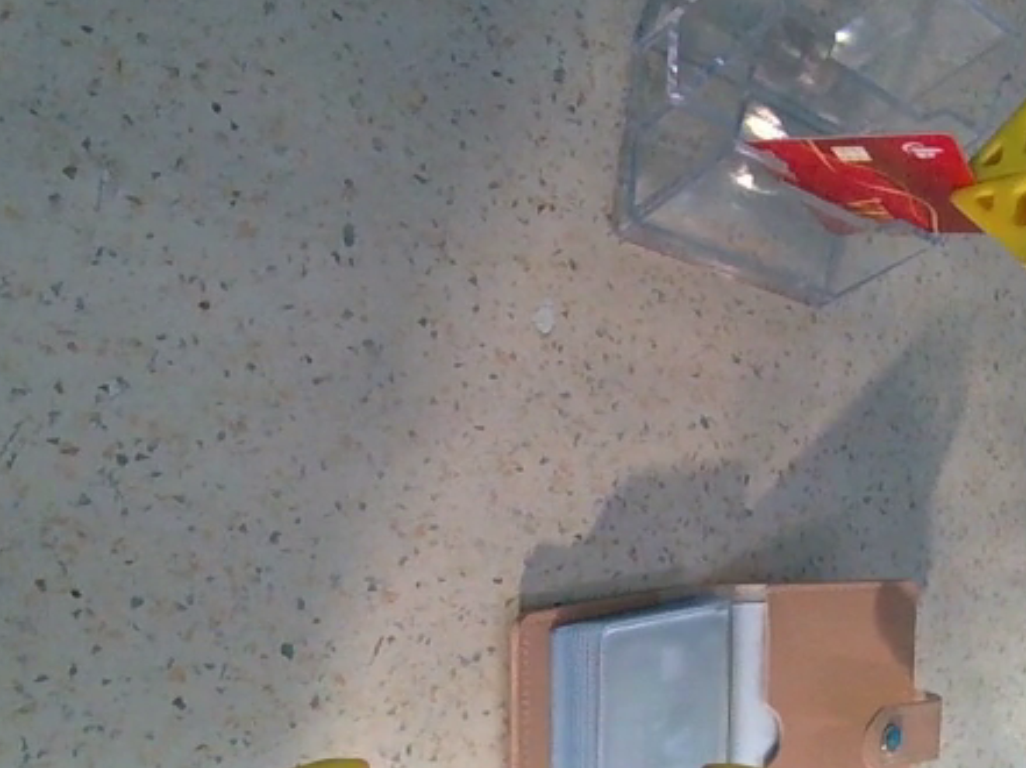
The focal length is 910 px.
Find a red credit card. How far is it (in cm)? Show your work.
Location: (871, 175)
Endpoints: (789, 182), (973, 182)
Apparent size = 973 − 789 = 184 px
True size ≈ 5.6 cm
Depth = focal length × true size ÷ apparent size = 910 × 5.6 ÷ 184 = 27.7 cm
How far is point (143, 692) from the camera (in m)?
0.207
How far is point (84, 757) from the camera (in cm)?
20.0
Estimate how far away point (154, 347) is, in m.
0.204
